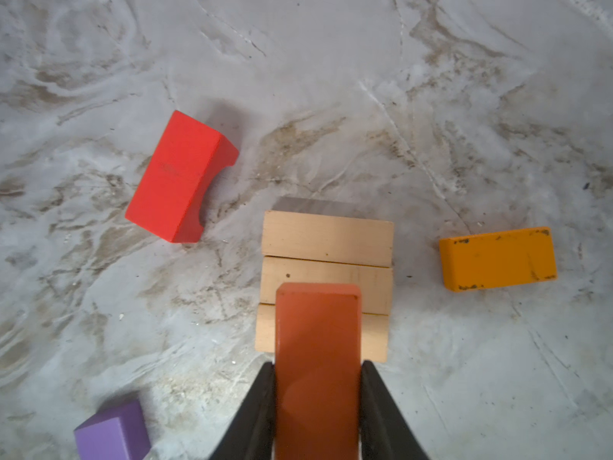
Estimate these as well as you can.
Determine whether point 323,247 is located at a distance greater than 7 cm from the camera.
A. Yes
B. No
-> A. Yes
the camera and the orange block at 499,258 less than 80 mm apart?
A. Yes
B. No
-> B. No
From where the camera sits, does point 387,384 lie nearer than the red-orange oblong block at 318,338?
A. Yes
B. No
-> B. No
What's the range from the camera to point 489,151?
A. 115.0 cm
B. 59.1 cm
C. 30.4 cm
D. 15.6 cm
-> D. 15.6 cm
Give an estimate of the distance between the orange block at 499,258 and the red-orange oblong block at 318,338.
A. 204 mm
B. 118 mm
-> B. 118 mm
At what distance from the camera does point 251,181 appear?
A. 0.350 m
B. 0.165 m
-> B. 0.165 m
